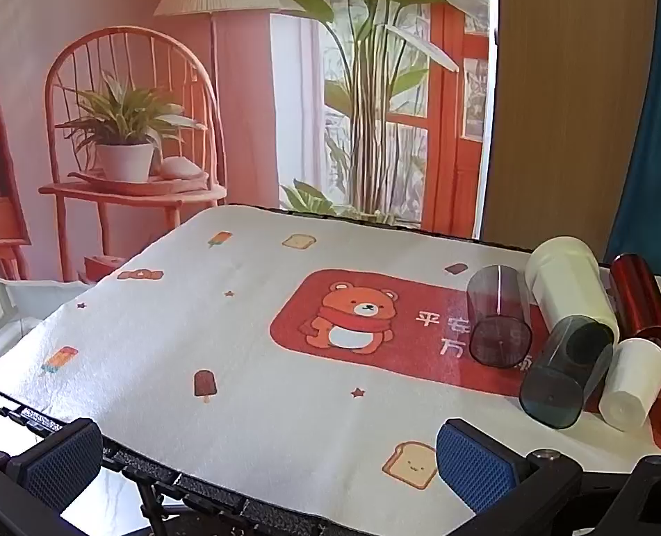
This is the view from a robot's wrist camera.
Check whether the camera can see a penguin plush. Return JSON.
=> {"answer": false}
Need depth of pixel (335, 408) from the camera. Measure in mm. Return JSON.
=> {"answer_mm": 429}
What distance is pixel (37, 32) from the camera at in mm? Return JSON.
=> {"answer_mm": 866}
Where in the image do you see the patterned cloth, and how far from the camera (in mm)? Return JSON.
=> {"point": [248, 330], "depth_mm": 526}
